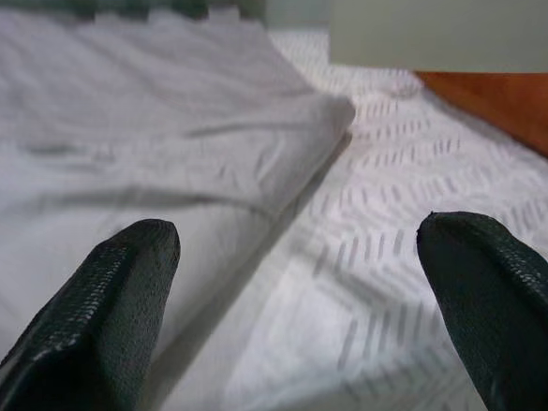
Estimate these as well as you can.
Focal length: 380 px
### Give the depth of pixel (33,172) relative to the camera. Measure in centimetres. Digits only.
28.1

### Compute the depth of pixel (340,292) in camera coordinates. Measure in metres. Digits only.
0.305

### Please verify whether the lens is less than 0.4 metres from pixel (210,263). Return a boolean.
true

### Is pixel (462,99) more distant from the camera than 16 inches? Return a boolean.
true

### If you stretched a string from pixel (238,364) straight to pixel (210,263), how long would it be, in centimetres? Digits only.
7.1

